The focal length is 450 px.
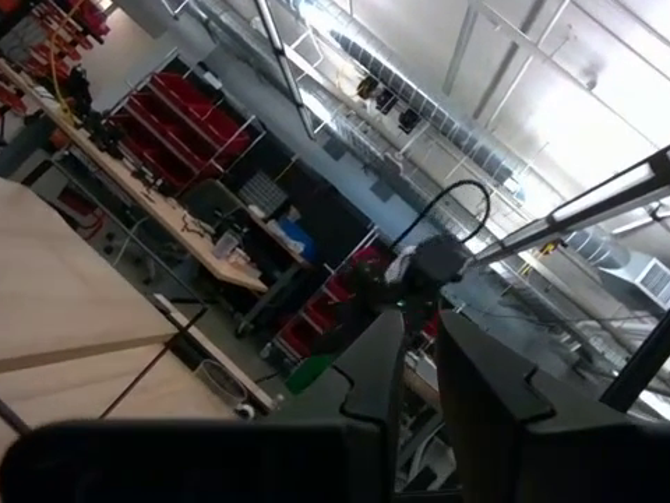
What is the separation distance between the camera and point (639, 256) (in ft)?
10.809

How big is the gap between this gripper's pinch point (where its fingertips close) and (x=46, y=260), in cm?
32.4

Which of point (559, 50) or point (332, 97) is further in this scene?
point (332, 97)

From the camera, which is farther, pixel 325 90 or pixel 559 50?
pixel 325 90

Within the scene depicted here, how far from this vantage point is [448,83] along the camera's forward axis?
3.785m

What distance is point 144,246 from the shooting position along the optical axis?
3.153m

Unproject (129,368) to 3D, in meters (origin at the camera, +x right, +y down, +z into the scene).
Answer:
(-0.273, 0.156, 0.632)

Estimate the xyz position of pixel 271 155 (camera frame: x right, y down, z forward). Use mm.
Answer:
(-602, -925, 4470)

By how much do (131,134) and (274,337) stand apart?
2.115 m

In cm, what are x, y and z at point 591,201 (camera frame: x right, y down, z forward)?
(141.6, -27.5, 236.3)

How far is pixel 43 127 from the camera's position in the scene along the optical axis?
122.41 inches

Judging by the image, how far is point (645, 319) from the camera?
12.093ft

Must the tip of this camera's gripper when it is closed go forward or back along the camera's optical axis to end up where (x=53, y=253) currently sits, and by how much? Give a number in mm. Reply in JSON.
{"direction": "forward", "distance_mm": 254}

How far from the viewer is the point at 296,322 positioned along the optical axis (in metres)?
4.121

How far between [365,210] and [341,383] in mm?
4785

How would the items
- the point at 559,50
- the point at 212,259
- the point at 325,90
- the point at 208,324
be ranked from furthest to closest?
the point at 325,90 → the point at 208,324 → the point at 559,50 → the point at 212,259

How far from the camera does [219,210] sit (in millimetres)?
3725

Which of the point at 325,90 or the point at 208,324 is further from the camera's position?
the point at 325,90

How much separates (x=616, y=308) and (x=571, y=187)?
57.76 inches

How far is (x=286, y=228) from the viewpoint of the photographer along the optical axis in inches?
157.99

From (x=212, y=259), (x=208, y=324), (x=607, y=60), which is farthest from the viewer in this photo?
(x=208, y=324)

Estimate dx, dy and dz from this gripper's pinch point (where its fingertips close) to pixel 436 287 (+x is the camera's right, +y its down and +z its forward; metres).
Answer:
(0.114, 0.027, 0.483)

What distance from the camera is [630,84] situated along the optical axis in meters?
2.381

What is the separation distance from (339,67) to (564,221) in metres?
2.927

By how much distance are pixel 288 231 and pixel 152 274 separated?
3.675ft

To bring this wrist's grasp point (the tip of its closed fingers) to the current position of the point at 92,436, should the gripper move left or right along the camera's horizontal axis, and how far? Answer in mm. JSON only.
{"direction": "left", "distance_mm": 40}

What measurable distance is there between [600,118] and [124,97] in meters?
3.775
